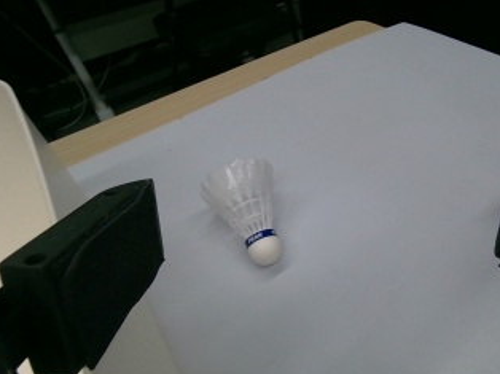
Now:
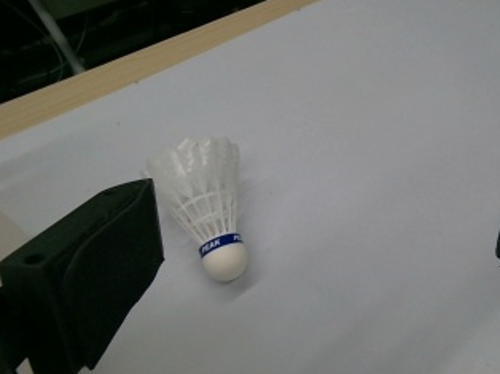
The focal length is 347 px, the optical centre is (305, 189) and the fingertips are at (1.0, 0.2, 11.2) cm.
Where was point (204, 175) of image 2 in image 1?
[250, 186]
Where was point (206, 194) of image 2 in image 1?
[251, 200]
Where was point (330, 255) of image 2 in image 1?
[345, 247]
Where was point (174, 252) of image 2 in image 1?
[222, 246]
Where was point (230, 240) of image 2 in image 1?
[269, 233]
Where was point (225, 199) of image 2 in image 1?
[264, 203]
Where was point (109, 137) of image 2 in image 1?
[162, 161]
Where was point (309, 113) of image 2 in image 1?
[326, 140]
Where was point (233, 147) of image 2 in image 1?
[268, 165]
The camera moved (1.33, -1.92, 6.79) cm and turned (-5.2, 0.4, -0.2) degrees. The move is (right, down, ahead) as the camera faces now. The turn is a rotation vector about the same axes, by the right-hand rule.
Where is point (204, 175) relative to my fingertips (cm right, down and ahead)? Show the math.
Same point in image 1: (250, 186)
Lens distortion: small
Without the rotation = (250, 186) rotated by (5.2, -0.4, 0.2) degrees = (247, 154)
Shift in x = 247 - 204 = 43 px
Pixels from centre = 247 - 305 = -58 px
Depth = (focal length * move right - pixels from centre * move ahead) / shift = (347 * 1.33 - (-58) * 6.79) / 43 = (461.51 - (-393.82)) / 43 = 855.33 / 43 = 19.9 cm
Right of the camera = (x - centre x) * depth / focal length = (204 - 305) * 19.9 / 347 = -5.8 cm
Down from the camera = (y - centre y) * depth / focal length = (175 - 189) * 19.9 / 347 = -0.8 cm
From the fingertips = (right, down, depth) - fingertips = (-5.8, -0.8, 19.9) - (1.0, 0.2, 11.2) = (-6.8, -1.0, 8.7) cm
Is that point where the fingertips would close? no
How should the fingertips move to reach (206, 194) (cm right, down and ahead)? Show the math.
Same point in image 1: (251, 200)
Lens distortion: small
Without the rotation = (251, 200) rotated by (5.2, -0.4, 0.2) degrees = (248, 168)
Shift in x = 248 - 206 = 42 px
Pixels from centre = 248 - 305 = -57 px
Depth = (focal length * move right - pixels from centre * move ahead) / shift = (347 * 1.33 - (-57) * 6.79) / 42 = (461.51 - (-387.03)) / 42 = 848.54 / 42 = 20.2 cm
Right of the camera = (x - centre x) * depth / focal length = (206 - 305) * 20.2 / 347 = -5.8 cm
Down from the camera = (y - centre y) * depth / focal length = (194 - 189) * 20.2 / 347 = 0.3 cm
From the fingertips = (right, down, depth) - fingertips = (-5.8, 0.3, 20.2) - (1.0, 0.2, 11.2) = (-6.8, 0.1, 9.0) cm
Is that point where the fingertips would close? no
